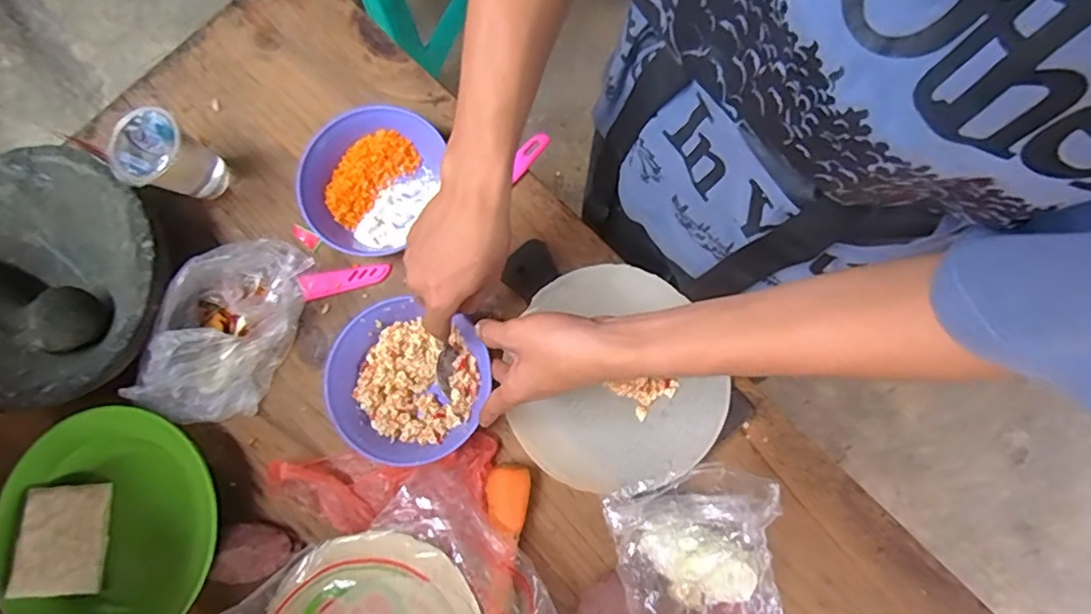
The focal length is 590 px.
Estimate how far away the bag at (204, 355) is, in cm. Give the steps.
Edges: (267, 239), (179, 423)
Actual size ≈ 19.1 cm
Size in the image = √((267 - 179)² + (423 - 239)²) = 204 px
Distance from the camera = focal length × actual size / size in the image = 590 × 19.1 / 204 = 55.2 cm
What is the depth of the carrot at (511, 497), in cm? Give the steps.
Edges: (516, 464), (505, 534)
Actual size ≈ 6.4 cm
Size in the image = √((516 - 505)² + (534 - 464)²) = 71 px
Distance from the camera = focal length × actual size / size in the image = 590 × 6.4 / 71 = 53.2 cm
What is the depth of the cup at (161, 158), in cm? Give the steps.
Edges: (106, 149), (231, 174)
Actual size ≈ 12.3 cm
Size in the image = √((231 - 106)² + (174 - 149)²) = 127 px
Distance from the camera = focal length × actual size / size in the image = 590 × 12.3 / 127 = 57.1 cm
